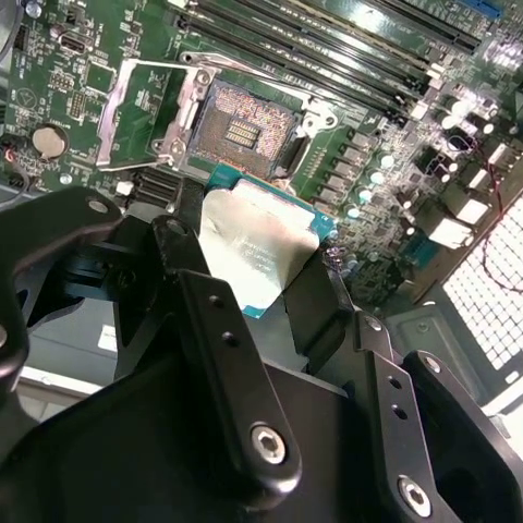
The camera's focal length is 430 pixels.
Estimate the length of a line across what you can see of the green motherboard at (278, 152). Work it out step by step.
True size ≈ 29.9 cm
Edges: (19, 152), (479, 152)
Size in pixels = 479 − 19 = 460 px
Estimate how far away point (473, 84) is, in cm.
25.5
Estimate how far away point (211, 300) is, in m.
0.086
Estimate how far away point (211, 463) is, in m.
0.062
